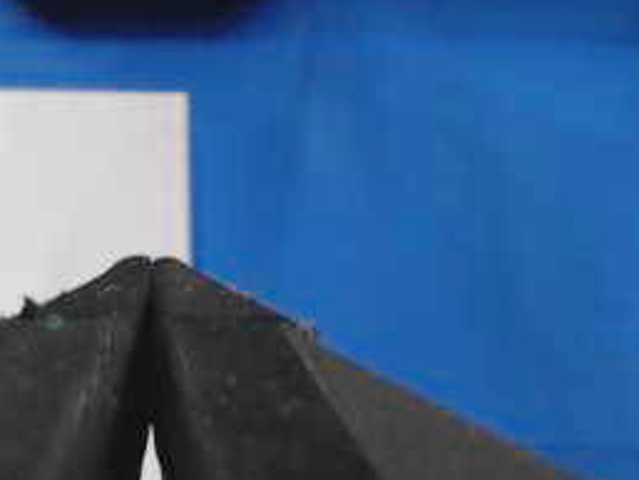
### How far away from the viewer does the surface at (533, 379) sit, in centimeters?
54 cm

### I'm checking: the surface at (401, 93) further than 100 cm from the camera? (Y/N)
N

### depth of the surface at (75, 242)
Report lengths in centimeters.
58 cm

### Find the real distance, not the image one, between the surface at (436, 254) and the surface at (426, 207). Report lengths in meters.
0.03 m

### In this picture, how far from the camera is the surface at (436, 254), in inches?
23 in

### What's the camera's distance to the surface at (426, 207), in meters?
0.62 m

